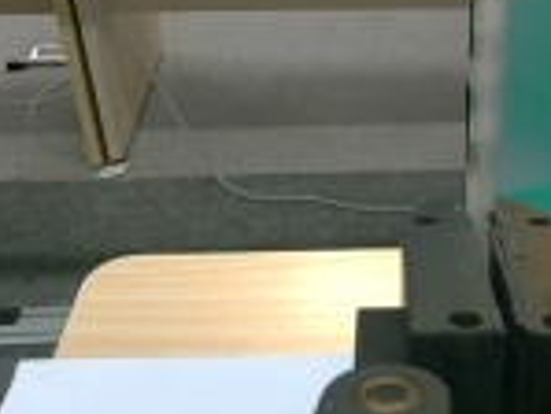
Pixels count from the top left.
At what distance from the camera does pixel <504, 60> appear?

It's 12.4 centimetres away.

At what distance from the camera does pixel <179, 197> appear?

It's 169.6 centimetres away.

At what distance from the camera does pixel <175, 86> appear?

It's 213.1 centimetres away.

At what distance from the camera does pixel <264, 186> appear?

It's 171.6 centimetres away.

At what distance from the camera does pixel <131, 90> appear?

It's 195.4 centimetres away.

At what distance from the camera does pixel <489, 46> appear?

It's 12.4 centimetres away.

